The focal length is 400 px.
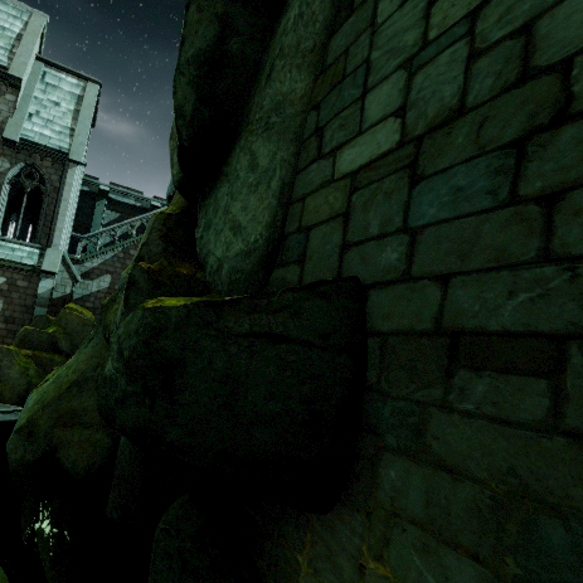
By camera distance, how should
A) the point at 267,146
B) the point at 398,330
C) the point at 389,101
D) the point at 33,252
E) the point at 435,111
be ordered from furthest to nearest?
the point at 33,252, the point at 267,146, the point at 389,101, the point at 435,111, the point at 398,330

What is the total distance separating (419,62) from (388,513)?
12.8 feet

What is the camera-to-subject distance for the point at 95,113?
29610 mm

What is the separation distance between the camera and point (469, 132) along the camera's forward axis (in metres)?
3.16

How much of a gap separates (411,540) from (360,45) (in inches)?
199

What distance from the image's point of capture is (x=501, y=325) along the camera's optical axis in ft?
8.39

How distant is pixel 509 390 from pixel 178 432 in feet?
9.81

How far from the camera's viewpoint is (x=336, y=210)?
179 inches

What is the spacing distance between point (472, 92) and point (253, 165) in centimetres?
380

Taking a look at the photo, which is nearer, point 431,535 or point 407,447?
point 431,535

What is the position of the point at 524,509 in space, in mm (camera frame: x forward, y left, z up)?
(2177, -1285, -1208)

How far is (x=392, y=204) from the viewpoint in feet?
12.3

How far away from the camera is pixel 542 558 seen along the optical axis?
2.05 meters

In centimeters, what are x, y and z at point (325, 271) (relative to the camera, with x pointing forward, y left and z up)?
(448, -37, 21)

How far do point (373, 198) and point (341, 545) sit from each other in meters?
3.17

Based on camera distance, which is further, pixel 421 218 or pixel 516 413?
pixel 421 218

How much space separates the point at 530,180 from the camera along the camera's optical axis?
2.63 metres

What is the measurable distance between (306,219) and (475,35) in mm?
2440

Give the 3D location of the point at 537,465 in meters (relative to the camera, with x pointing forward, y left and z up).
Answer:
(2.18, -1.34, -0.96)

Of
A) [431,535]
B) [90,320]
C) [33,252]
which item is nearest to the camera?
[431,535]

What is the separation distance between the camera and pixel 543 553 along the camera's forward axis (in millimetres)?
2047

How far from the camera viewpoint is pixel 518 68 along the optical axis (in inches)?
115

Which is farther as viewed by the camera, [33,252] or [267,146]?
[33,252]
